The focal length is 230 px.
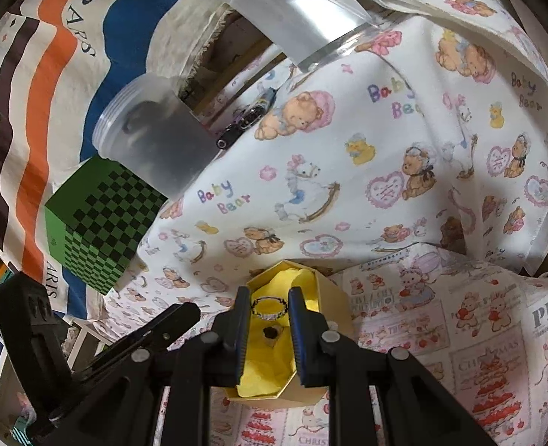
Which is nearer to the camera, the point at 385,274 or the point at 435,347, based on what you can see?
the point at 435,347

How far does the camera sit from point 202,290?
0.820 ft

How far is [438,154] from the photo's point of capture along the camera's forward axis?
105 mm

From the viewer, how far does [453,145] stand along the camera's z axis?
0.286 ft

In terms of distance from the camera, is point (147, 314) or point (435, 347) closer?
point (435, 347)

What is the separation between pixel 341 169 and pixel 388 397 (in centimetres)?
11.6

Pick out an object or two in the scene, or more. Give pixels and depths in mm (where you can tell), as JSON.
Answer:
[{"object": "ring", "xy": [269, 308]}, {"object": "yellow-lined box", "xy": [330, 311], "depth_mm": 137}]

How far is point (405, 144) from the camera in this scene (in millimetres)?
114

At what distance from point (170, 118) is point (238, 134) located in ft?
0.222

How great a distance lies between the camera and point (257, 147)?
0.129 meters

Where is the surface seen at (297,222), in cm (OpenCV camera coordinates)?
(1.6, 0.0, 16.0)

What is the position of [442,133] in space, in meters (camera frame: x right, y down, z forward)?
(0.087, -0.047, 0.088)

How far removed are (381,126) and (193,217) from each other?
0.148 m

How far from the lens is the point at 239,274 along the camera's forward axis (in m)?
0.222

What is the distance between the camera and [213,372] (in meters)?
0.063

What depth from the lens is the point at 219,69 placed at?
0.260m

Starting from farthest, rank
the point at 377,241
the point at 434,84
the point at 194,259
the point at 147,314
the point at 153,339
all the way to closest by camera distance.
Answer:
the point at 147,314 → the point at 194,259 → the point at 377,241 → the point at 153,339 → the point at 434,84
